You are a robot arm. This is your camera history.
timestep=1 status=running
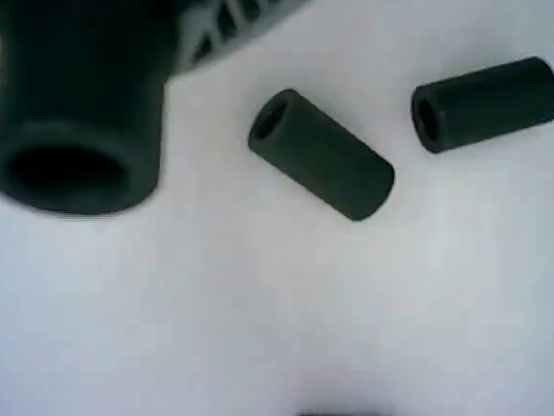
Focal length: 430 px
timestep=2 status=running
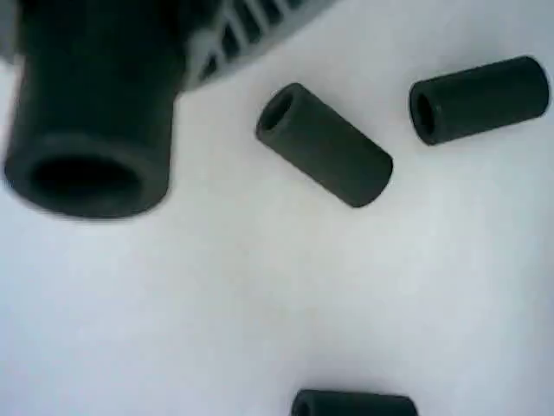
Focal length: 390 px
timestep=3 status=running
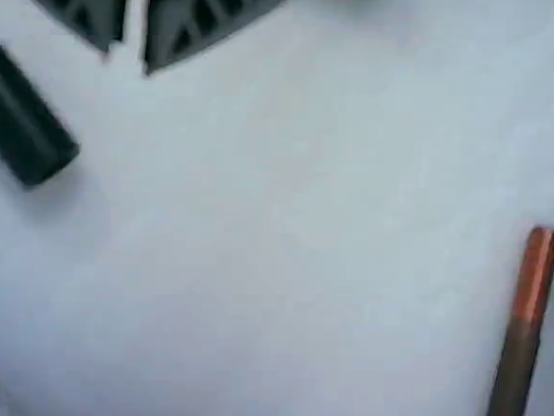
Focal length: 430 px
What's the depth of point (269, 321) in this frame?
Depth: 27.2cm.
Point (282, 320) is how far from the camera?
Depth: 27.3cm.
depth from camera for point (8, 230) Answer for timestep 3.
26.3cm from the camera.
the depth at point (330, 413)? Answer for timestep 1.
It's 21.3cm away.
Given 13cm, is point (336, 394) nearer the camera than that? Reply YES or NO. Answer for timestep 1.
NO
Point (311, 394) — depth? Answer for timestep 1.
That's 21.7cm.
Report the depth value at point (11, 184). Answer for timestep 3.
The depth is 26.3cm.
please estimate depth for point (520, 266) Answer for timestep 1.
Estimated at 21.5cm.
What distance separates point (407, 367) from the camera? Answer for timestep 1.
Maybe 21.2cm.
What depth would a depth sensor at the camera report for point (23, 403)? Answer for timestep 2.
23.1cm, roughly.
